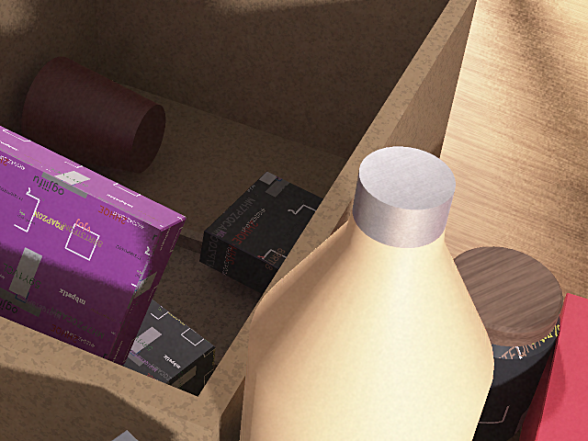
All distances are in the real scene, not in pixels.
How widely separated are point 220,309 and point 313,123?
0.626 feet

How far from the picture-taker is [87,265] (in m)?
0.510

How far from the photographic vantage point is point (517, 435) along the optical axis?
644 millimetres

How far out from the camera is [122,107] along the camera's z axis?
0.739m

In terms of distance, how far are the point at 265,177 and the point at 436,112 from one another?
125mm

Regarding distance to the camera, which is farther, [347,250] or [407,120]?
[407,120]

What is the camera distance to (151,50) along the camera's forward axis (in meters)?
0.833

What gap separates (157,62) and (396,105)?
11.84 inches

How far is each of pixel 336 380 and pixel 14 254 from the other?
0.233 metres

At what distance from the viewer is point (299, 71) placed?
787mm

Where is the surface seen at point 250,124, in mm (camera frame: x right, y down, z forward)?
(-35, -76, 838)

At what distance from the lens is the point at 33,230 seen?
0.513 metres

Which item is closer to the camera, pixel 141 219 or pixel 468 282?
pixel 141 219

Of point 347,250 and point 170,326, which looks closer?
point 347,250

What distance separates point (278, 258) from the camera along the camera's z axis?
669 mm

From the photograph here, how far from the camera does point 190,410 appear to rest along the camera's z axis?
0.427m

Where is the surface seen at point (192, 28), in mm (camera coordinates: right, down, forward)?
(-77, -146, 802)

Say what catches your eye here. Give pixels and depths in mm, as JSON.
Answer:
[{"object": "cup", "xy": [91, 118], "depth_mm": 737}]
